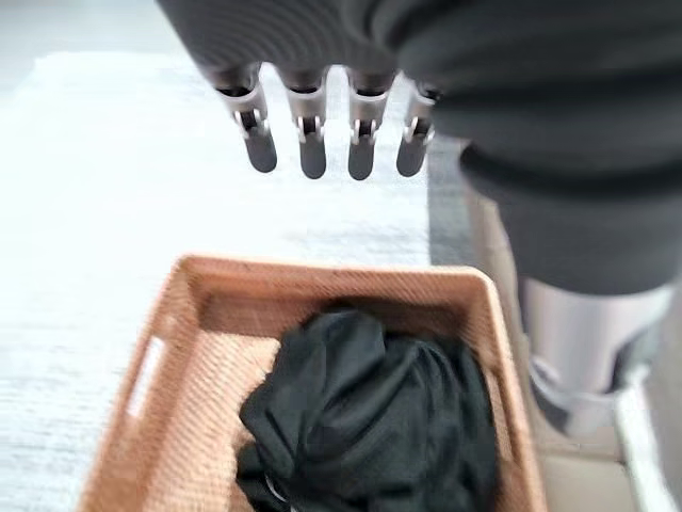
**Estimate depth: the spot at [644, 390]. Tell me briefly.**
Somewhere near 0.338 metres.

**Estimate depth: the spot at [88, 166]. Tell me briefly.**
Somewhere near 0.688 metres.

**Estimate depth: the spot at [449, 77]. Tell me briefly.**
Somewhere near 0.063 metres.

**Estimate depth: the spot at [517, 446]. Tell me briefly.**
Somewhere near 0.296 metres.

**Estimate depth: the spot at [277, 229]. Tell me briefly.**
Somewhere near 0.594 metres.

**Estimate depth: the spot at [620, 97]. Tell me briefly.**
Somewhere near 0.051 metres.

